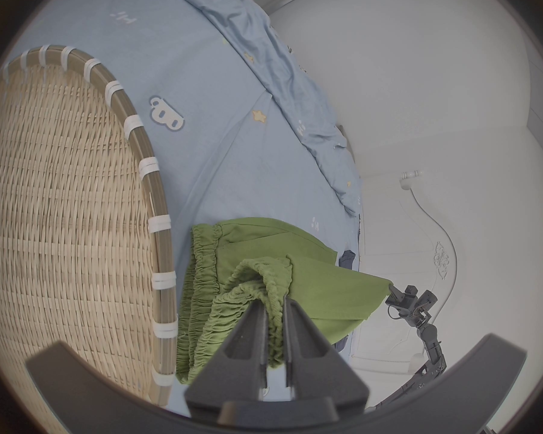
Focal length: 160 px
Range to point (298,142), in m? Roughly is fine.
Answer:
0.42
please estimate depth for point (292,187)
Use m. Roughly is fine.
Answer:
0.35
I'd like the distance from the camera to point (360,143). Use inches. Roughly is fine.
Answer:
54
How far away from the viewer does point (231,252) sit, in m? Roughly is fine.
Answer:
0.18
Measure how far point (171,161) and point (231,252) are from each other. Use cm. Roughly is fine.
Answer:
12
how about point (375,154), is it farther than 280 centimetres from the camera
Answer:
No
